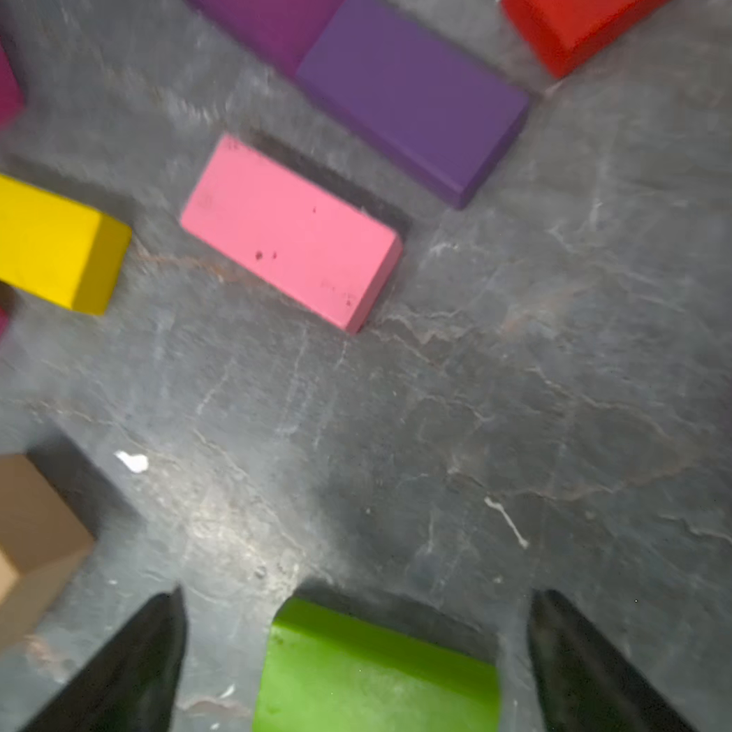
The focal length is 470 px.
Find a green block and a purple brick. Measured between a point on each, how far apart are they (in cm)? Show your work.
Green block: at (369, 699), depth: about 11.9 cm
Purple brick: at (406, 91), depth: about 12.8 cm
Difference in the image plane: about 14.9 cm
Depth difference = 12.8 - 11.9 = 0.9 cm
Distance = sqrt(difference in the image plane^2 + depth difference^2) = sqrt(14.9^2 + 0.9^2) = 14.9 cm
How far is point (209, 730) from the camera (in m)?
0.141
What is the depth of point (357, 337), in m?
0.141
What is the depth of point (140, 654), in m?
0.076
